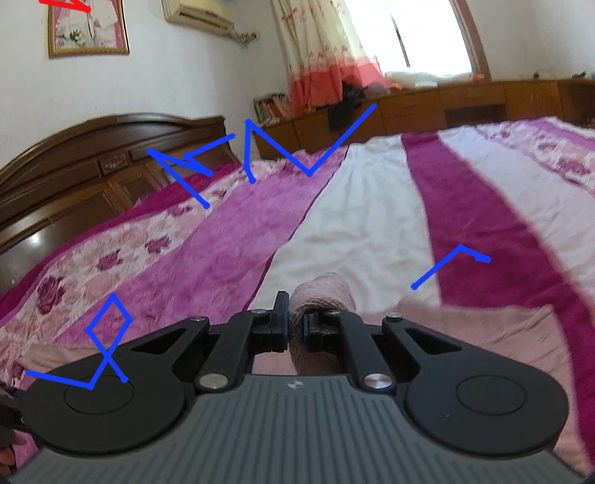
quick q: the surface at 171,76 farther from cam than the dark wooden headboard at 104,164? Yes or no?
Yes

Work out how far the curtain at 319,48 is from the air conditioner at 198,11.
Around 112 cm, point to point.

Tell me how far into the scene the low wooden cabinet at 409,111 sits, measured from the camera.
Looks like 199 cm.

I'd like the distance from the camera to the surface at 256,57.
It's roughly 248 cm from the lens.

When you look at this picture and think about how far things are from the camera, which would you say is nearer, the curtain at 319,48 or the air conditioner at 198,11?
The air conditioner, it seems.

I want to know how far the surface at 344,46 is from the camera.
207 cm.

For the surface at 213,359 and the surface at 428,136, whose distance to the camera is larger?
The surface at 428,136 is the more distant one.

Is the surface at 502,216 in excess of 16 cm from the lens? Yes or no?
Yes

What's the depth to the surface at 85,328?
Around 44 cm.

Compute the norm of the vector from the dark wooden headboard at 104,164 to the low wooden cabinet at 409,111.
216 cm or so.

